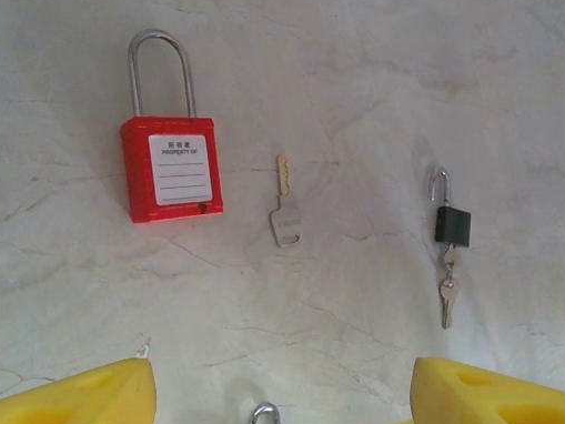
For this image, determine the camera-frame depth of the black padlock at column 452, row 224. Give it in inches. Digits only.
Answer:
13.4
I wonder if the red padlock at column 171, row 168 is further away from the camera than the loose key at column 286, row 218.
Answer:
no
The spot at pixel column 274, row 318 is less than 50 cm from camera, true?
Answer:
yes
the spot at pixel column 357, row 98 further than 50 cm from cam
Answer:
no
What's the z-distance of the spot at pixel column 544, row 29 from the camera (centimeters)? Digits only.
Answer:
49.5
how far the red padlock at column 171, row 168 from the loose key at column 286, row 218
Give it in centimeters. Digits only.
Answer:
8.3
